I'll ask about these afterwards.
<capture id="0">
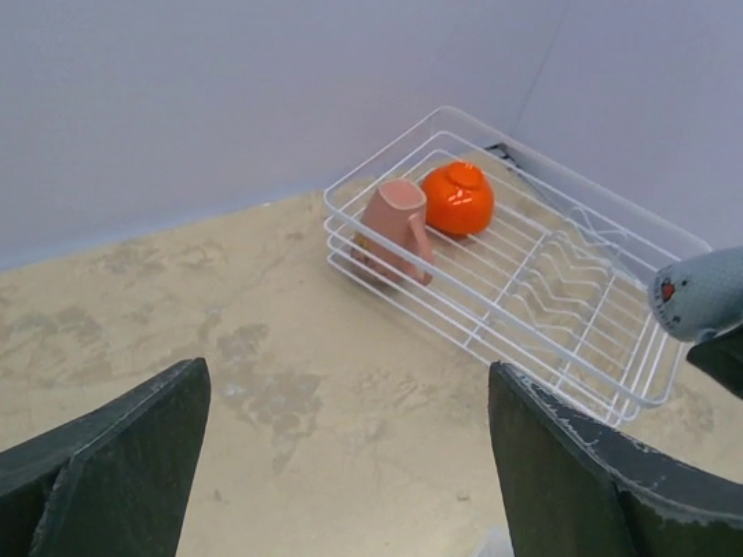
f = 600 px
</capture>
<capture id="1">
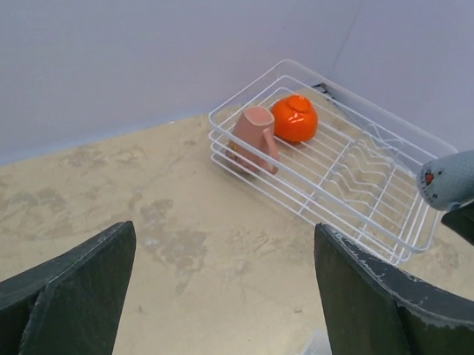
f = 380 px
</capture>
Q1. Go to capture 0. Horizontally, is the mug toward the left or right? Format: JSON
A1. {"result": "right"}

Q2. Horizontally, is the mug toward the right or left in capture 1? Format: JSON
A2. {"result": "right"}

